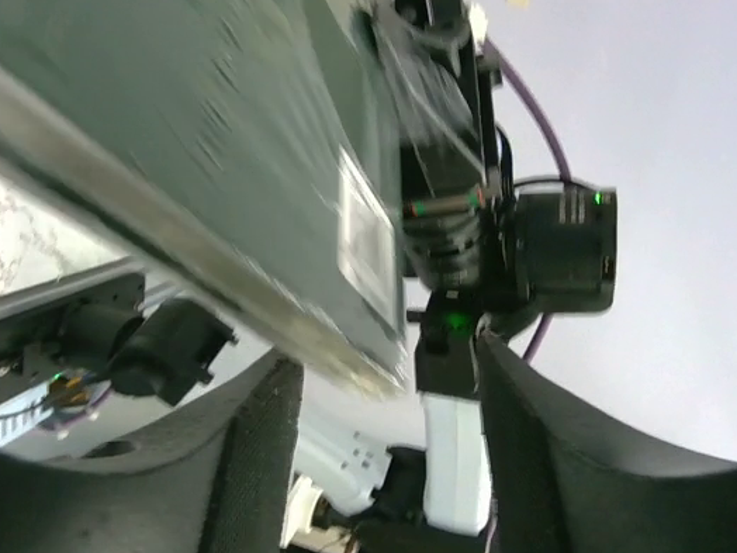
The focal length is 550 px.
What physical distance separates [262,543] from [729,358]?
29.19 inches

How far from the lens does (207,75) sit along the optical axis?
0.081 metres

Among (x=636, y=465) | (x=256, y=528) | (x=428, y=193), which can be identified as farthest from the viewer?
(x=428, y=193)

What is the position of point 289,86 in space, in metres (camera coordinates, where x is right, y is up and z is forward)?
(-0.015, 0.037, 0.107)

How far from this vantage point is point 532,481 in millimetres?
86

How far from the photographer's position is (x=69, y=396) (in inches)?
21.49

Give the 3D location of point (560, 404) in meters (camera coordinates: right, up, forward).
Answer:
(0.033, -0.022, 0.094)

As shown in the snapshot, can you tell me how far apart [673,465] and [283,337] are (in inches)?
2.46

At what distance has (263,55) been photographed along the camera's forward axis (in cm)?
9.9

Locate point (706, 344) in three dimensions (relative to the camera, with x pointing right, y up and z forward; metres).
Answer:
(0.427, -0.085, 0.671)

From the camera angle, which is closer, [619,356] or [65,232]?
[65,232]

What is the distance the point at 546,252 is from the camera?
289mm

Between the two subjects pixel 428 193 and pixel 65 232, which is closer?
pixel 428 193

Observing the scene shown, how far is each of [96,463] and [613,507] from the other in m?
0.058

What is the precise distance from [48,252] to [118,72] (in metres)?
0.485

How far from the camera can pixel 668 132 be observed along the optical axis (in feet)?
2.058

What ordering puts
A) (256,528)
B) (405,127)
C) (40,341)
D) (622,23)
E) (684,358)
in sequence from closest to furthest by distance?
(256,528) → (405,127) → (40,341) → (622,23) → (684,358)

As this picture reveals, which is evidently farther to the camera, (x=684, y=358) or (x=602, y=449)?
(x=684, y=358)

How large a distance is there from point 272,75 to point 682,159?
2.182 ft

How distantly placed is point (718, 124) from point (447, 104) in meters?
0.558

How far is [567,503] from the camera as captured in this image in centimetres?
6.8

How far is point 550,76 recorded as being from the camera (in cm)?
64.5

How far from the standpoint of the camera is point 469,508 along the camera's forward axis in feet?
1.523
